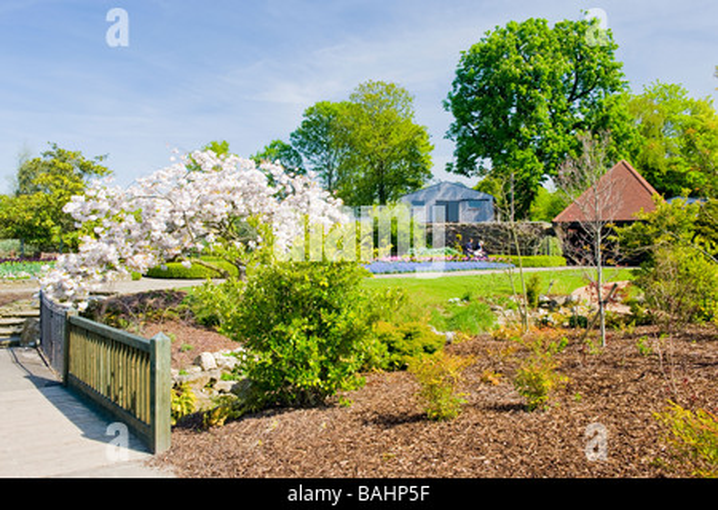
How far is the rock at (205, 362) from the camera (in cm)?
814.5
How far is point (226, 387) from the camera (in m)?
7.109
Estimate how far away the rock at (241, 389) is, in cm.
593.8
